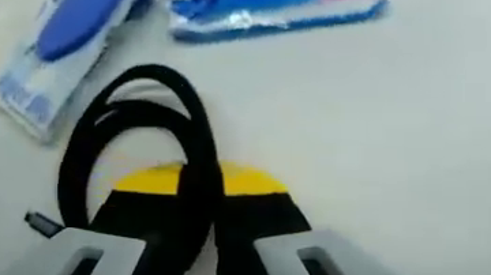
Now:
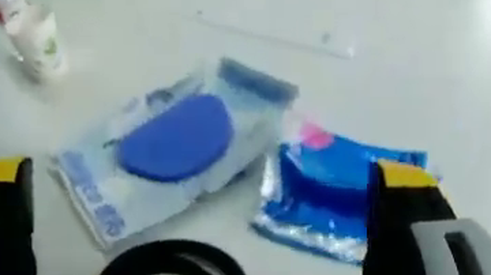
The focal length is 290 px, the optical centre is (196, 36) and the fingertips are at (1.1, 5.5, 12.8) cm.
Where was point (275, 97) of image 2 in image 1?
out of view
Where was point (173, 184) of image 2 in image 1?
[89, 42]
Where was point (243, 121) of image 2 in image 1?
out of view
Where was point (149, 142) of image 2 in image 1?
[58, 23]
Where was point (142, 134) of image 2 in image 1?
[52, 22]
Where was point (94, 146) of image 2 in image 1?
[18, 58]
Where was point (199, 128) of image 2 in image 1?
out of view
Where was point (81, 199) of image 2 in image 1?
[14, 107]
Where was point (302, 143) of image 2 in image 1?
out of view
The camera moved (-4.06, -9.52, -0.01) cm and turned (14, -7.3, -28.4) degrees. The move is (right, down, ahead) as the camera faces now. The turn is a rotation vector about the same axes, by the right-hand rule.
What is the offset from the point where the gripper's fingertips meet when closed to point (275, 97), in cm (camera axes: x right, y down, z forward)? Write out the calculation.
Match in image 1: out of view, so can't triangulate
Depth by eye ≈ 26.1 cm
Right of the camera ≈ 7.4 cm
Down from the camera ≈ 5.8 cm
From the fingertips = (right, down, depth) − fingertips = (7.4, 5.8, 26.1) − (1.1, 5.5, 12.8) = (6.3, 0.3, 13.3) cm
Between the fingers? no
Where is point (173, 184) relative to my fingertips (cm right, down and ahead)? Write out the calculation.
Match in image 1: (89, 42)
Lens distortion: too large to triangulate
Depth by eye ≈ 20.4 cm
Right of the camera ≈ -1.8 cm
Down from the camera ≈ 11.6 cm
From the fingertips = (right, down, depth) − fingertips = (-1.8, 11.6, 20.4) − (1.1, 5.5, 12.8) = (-2.9, 6.1, 7.6) cm
Between the fingers? no
